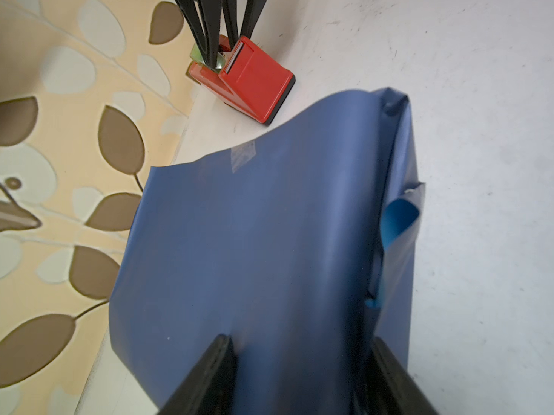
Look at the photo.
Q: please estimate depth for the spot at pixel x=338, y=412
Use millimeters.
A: The camera is 66 mm from the spot at pixel x=338, y=412.
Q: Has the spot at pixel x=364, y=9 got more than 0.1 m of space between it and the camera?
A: Yes.
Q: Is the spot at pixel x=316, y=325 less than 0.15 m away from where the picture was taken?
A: Yes.
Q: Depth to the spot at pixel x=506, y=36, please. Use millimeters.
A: That's 133 mm.
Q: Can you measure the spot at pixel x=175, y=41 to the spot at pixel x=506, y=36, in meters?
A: The distance is about 0.600 m.
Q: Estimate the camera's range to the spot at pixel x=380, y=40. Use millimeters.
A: That's 209 mm.
